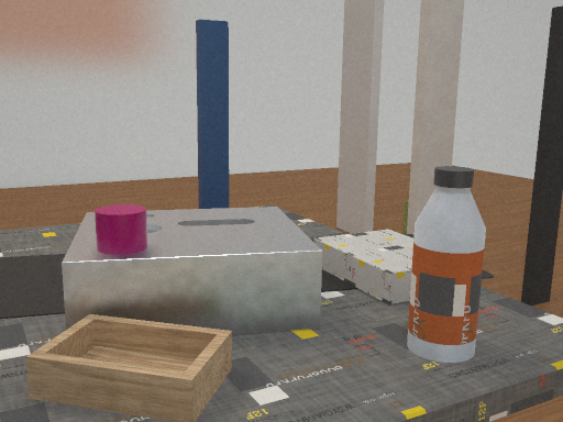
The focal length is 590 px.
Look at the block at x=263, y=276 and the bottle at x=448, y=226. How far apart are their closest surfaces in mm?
77

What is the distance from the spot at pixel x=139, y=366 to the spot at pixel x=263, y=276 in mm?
149

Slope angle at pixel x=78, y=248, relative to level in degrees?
0

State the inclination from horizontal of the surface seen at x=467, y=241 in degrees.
90

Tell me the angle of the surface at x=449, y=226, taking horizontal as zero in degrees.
64

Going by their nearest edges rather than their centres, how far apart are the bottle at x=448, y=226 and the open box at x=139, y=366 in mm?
150

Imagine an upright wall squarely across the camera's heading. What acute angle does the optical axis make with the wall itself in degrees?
78

